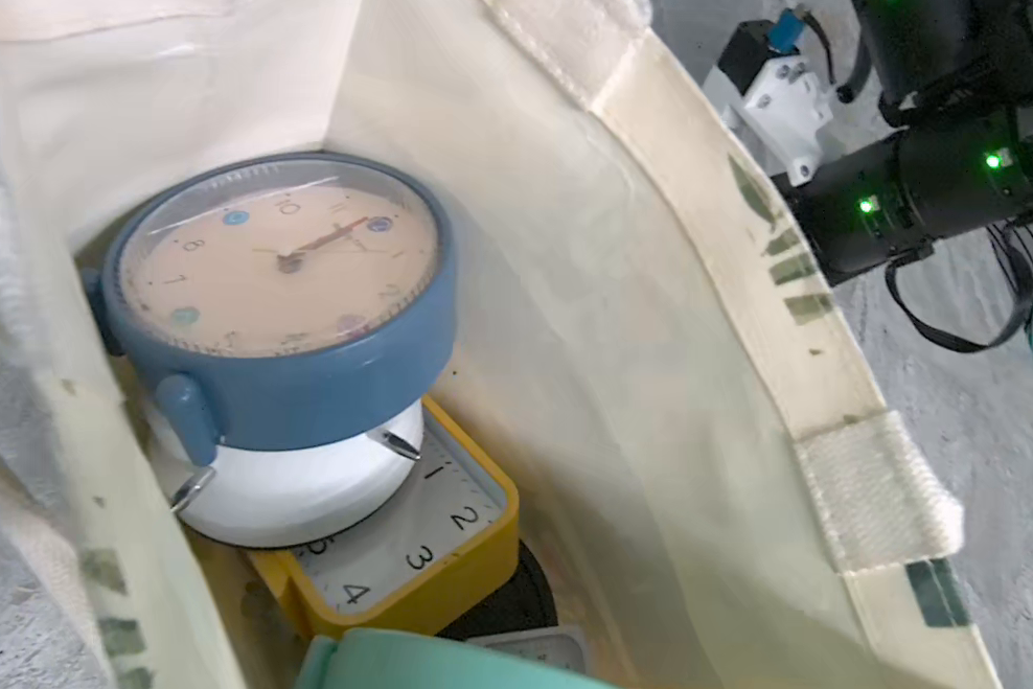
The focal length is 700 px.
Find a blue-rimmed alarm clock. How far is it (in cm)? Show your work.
Location: (272, 293)
Opposite edges: (145, 402), (454, 281)
Size in pixels = sqrt((454 - 145)**2 + (402 - 281)**2) = 332 px
Real size ~ 10.5 cm
Distance = focal length * real size / size in pixels = 700 * 10.5 / 332 = 22.1 cm
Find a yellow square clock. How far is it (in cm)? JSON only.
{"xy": [432, 550], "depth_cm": 29.5}
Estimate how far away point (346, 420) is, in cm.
23.5
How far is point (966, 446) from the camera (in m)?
0.59
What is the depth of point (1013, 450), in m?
0.61
